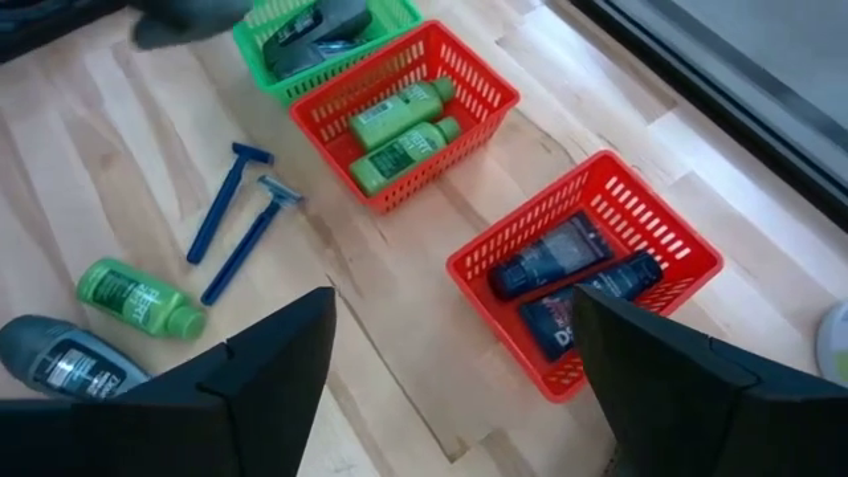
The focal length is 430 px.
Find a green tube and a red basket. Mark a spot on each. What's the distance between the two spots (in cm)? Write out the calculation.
Green tube: at (115, 289), depth ~ 32.2 cm
Red basket: at (602, 190), depth ~ 33.6 cm
Difference across the image ~ 37.9 cm
Depth difference = 33.6 - 32.2 = 1.4 cm
Straight-line distance = sqrt(difference across the image**2 + depth difference**2) = sqrt(37.9**2 + 1.4**2) = 37.9 cm
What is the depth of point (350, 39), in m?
0.41
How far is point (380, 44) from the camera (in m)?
0.37
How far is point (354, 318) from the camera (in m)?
0.33
